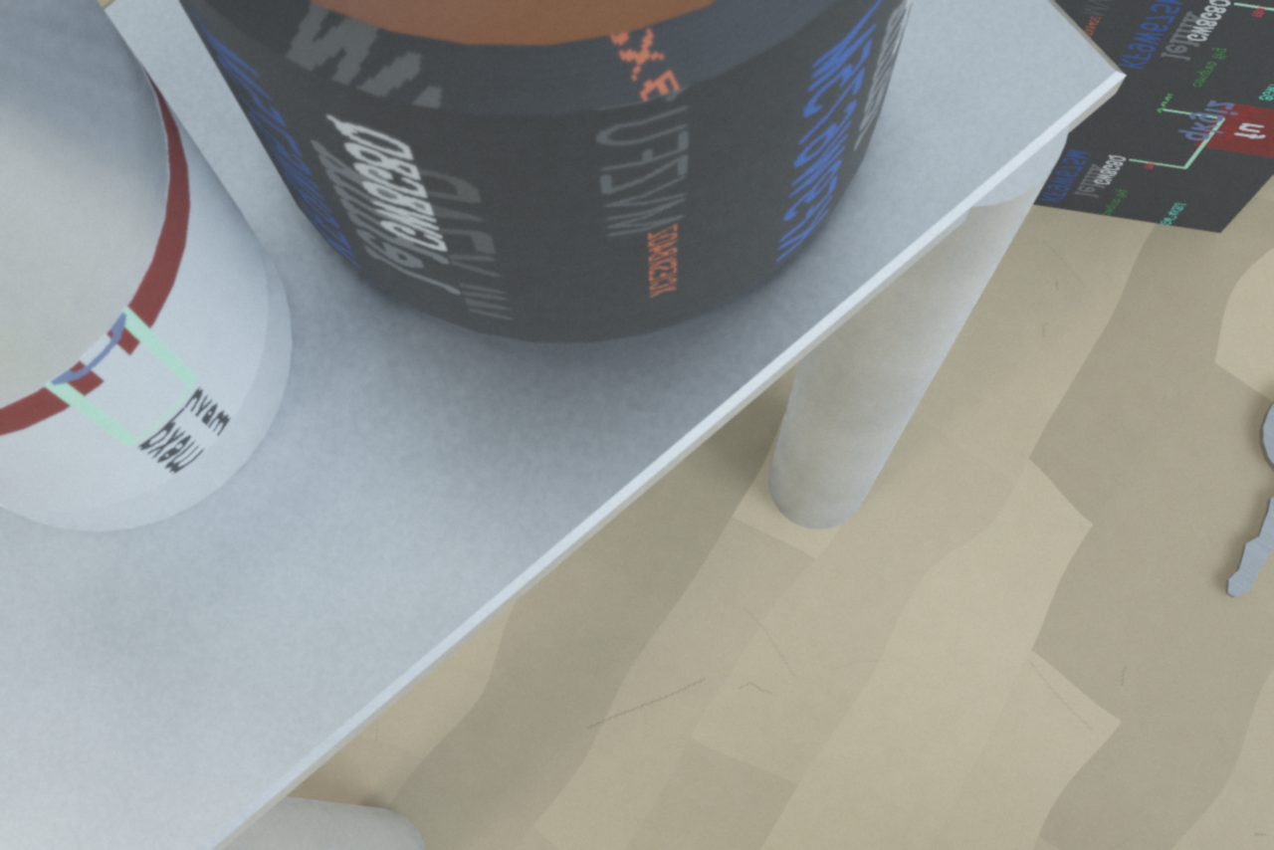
Of point column 403, row 435 and point column 460, row 76, which lies nearer to the camera?
a: point column 460, row 76 b: point column 403, row 435
=> a
depth from camera for point column 363, row 239
a: 3.5 inches b: 13.0 inches c: 8.4 inches d: 5.4 inches
=> c
the depth at point column 185, row 548?
a: 6.2 inches b: 9.3 inches
=> b
What depth does the camera see point column 1250, row 544 at?
a: 19.2 inches b: 28.1 inches c: 13.1 inches d: 9.0 inches
=> a
Distance of point column 956, row 211 from the lens?
a: 6.7 inches b: 13.6 inches c: 9.6 inches
=> c
How far is point column 1125, row 113 from me, looking through this camera?
a: 8.3 inches b: 17.4 inches
=> b
Could you tell me how far apart point column 956, row 211 and point column 185, row 548 really are?
a: 6.6 inches b: 11.3 inches c: 19.2 inches d: 3.9 inches
=> d
